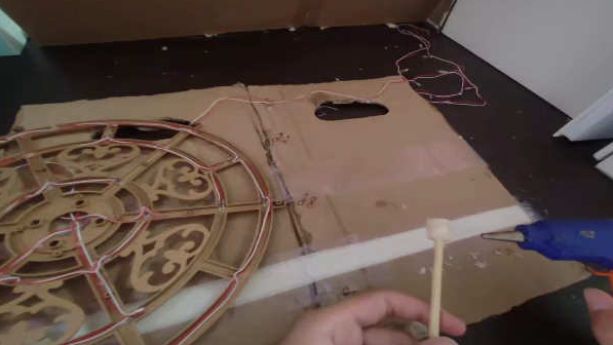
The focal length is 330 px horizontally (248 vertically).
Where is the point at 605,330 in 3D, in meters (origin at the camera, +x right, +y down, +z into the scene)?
(0.162, 0.113, 0.173)

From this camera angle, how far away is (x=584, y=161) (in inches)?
13.09

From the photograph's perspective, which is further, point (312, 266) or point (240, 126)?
point (240, 126)

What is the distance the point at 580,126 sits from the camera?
1.083 ft

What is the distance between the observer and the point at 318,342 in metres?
0.17

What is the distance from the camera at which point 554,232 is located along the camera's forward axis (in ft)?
0.59

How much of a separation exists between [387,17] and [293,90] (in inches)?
13.01

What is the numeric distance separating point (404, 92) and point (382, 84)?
32 millimetres

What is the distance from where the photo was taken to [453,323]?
0.18 metres

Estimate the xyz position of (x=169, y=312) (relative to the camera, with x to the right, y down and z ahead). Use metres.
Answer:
(-0.080, 0.110, 0.225)

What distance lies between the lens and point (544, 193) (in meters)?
0.30

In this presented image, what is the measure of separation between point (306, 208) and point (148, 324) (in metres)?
0.13

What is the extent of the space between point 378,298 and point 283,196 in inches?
4.83

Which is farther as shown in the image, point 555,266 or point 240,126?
point 240,126

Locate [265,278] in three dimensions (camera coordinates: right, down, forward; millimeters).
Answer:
(-25, 92, 236)

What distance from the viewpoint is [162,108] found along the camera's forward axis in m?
0.34

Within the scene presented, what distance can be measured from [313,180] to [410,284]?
0.415 ft

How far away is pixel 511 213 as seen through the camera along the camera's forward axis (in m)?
0.28

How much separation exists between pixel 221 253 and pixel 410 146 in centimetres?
21.1

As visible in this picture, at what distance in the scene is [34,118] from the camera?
1.066 ft
